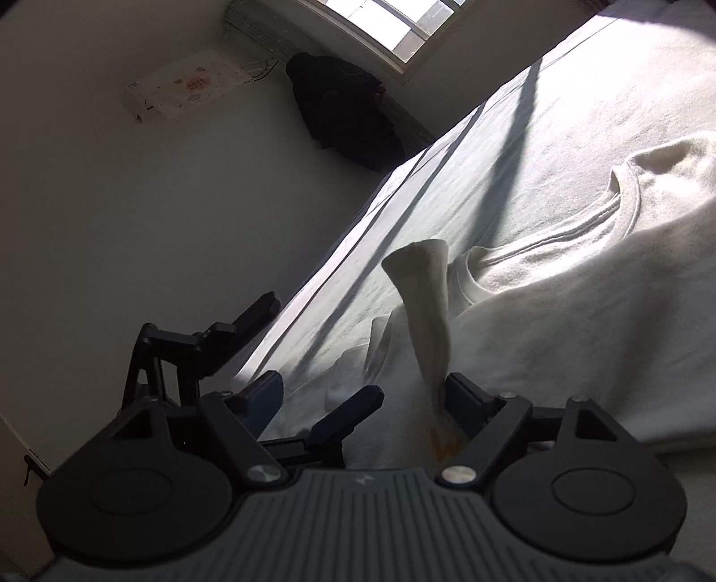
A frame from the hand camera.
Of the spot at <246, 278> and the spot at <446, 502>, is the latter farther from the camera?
No
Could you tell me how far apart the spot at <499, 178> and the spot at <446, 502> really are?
About 0.386 m
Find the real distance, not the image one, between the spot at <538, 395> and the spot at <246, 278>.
About 1.782 m
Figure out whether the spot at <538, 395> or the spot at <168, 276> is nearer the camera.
The spot at <538, 395>
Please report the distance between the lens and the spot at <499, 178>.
About 0.358 m
